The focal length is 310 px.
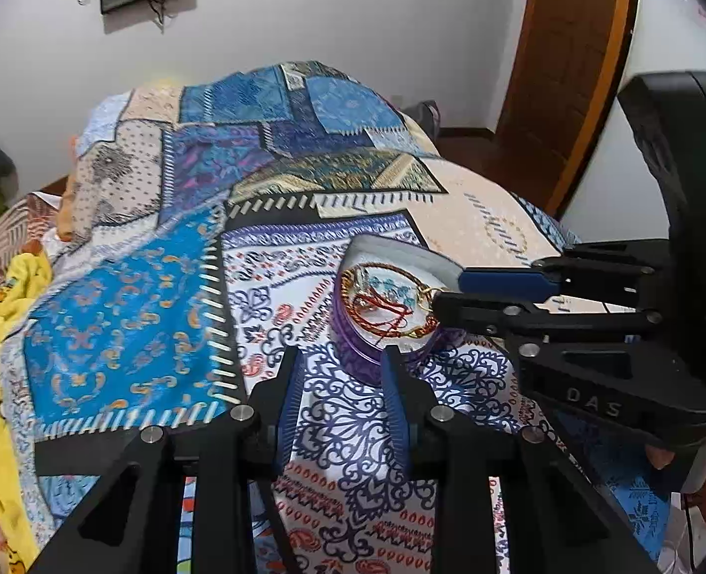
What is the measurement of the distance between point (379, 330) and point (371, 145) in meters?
0.501

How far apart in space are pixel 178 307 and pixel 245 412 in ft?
0.493

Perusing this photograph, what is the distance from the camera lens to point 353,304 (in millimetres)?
175

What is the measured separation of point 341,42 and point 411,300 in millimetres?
1500

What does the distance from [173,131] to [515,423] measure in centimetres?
65.1

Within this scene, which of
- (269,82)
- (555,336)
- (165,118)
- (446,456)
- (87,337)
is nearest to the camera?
(446,456)

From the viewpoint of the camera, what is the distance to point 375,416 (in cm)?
15.8

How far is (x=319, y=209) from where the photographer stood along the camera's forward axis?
10.31 inches

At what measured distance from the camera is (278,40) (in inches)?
39.50

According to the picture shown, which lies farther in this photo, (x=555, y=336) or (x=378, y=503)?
(x=378, y=503)

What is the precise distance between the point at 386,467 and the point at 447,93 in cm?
202.9

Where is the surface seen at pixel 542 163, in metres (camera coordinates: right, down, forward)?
(1.176, -0.746, 1.512)

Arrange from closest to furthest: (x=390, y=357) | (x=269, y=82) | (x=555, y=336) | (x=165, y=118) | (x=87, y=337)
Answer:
(x=555, y=336) < (x=390, y=357) < (x=87, y=337) < (x=165, y=118) < (x=269, y=82)

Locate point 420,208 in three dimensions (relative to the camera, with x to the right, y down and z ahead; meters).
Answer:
(0.067, -0.077, 0.291)

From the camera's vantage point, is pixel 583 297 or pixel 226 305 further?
pixel 226 305

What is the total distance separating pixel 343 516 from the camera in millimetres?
123

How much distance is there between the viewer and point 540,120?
4.634 ft

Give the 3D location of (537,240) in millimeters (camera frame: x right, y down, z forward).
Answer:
(209, -51, 297)

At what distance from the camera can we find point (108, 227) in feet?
1.126

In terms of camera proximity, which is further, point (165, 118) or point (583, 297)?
point (165, 118)

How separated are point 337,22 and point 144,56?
0.882 metres

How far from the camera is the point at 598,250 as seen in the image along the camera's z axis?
125mm

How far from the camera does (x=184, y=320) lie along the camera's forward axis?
0.605 feet
